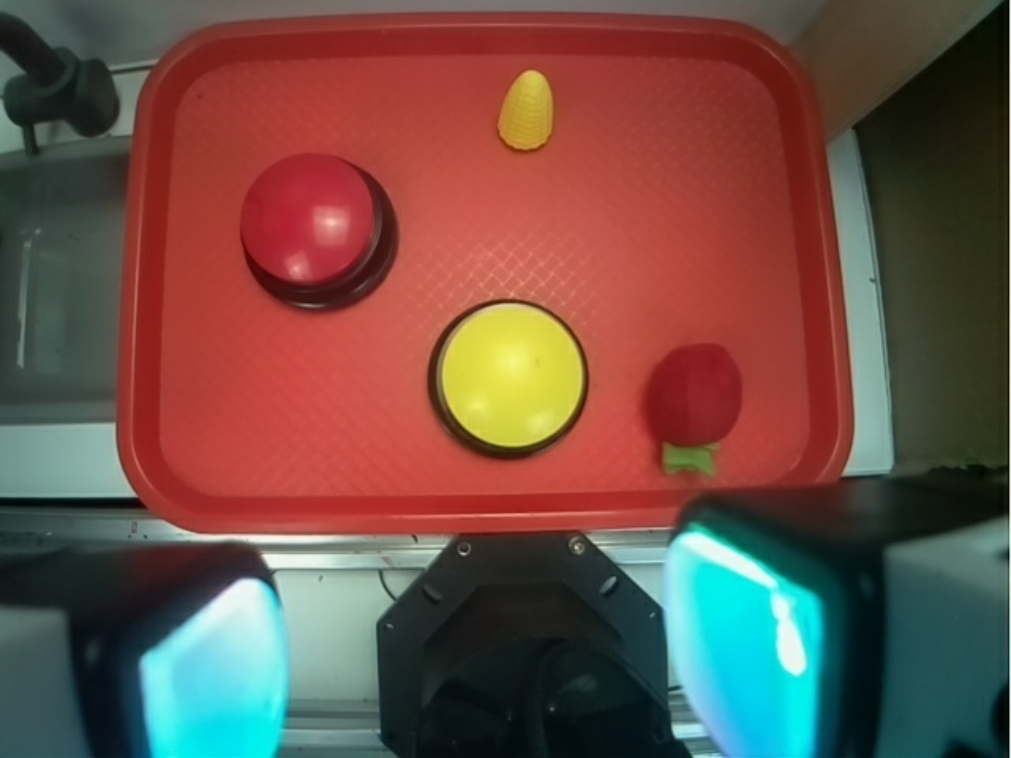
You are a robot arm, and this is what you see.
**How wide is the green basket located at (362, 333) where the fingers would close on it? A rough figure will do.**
I can't spot any green basket.

**Give the pixel coordinates of the red button.**
(313, 221)

**How wide must the gripper open to fit around the small yellow corn toy located at (526, 109)? A rough figure will do.**
1 inch

**Give a pixel on the yellow button, and its distance along the optical axis in inches.**
(511, 376), 10 inches

**Can the camera see the small fuzzy strawberry toy right now?**
Yes

